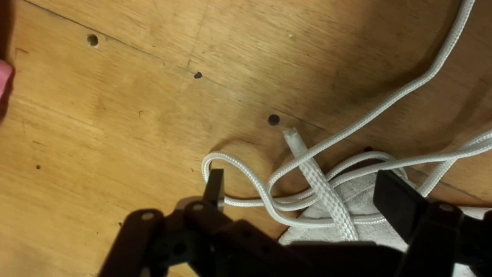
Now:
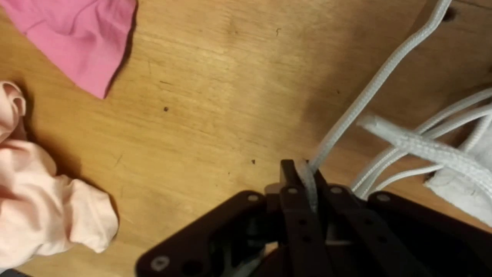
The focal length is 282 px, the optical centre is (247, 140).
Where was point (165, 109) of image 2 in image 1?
[37, 167]
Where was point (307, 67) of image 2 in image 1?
[165, 146]
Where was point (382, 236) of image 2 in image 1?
on the gripper
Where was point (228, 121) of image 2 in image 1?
[97, 184]
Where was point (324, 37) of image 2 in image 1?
[179, 124]
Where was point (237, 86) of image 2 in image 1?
[105, 155]
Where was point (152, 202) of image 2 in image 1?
[21, 255]
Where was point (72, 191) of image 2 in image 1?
out of view
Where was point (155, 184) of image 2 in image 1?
[25, 238]
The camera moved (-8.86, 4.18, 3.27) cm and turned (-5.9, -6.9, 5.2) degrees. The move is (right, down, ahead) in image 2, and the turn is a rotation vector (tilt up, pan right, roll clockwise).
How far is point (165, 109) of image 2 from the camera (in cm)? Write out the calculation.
Match in image 1: (37, 167)
Lens distortion: small
Without the rotation = (37, 167) rotated by (5.9, 6.9, -5.2) degrees = (89, 153)
Disparity in x = 89 - 165 = -76 px
Pixels from centre = 89 - 247 = -158 px
Depth = (focal length × move right - pixels from centre × move ahead) / disparity = (282 × (-8.86) - (-158) × 3.27) / (-76) = (-2498.52 - (-516.66)) / (-76) = -1981.86 / (-76) = 26.1 cm
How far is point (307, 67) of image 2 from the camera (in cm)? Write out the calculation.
Match in image 1: (165, 146)
Lens distortion: small
Without the rotation = (165, 146) rotated by (5.9, 6.9, -5.2) degrees = (200, 123)
Disparity in x = 200 - 307 = -107 px
Pixels from centre = 200 - 247 = -47 px
Depth = (focal length × move right - pixels from centre × move ahead) / disparity = (282 × (-8.86) - (-47) × 3.27) / (-107) = (-2498.52 - (-153.69)) / (-107) = -2344.83 / (-107) = 21.9 cm
